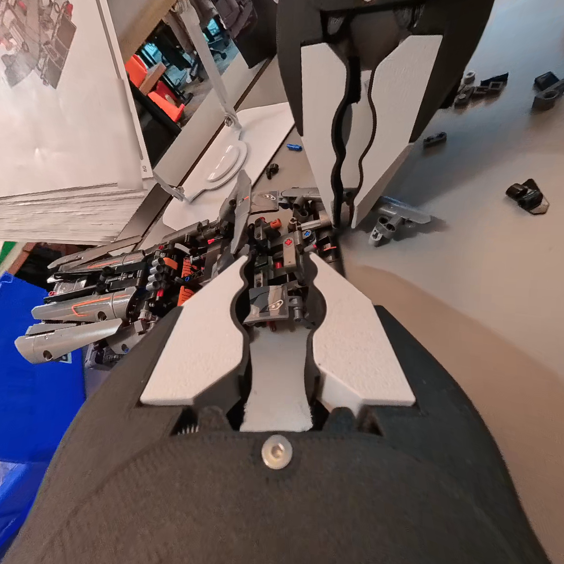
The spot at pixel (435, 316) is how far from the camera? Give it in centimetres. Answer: Around 14.5 cm.
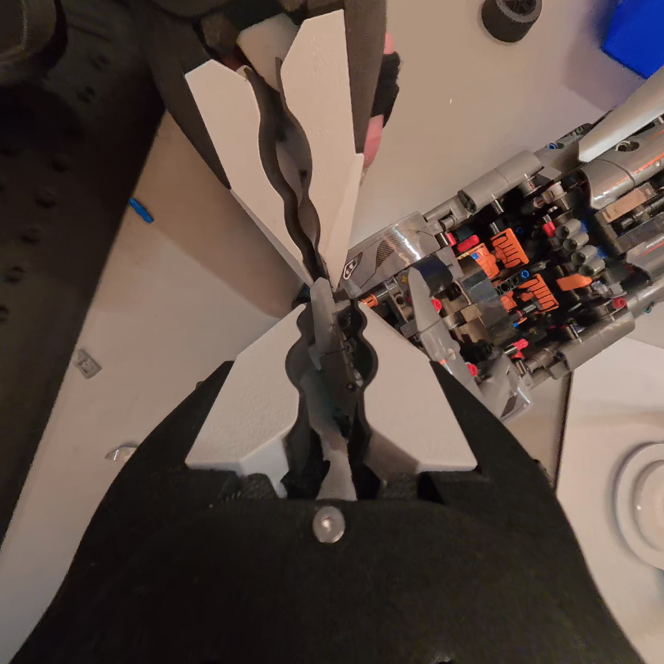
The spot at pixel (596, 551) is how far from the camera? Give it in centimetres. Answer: Around 19.3 cm.
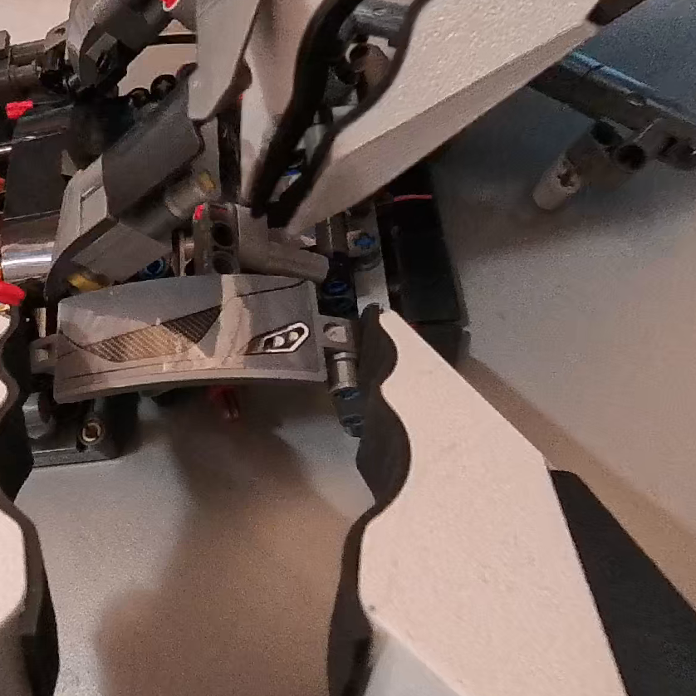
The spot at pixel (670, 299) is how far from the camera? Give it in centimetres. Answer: Around 17.9 cm.
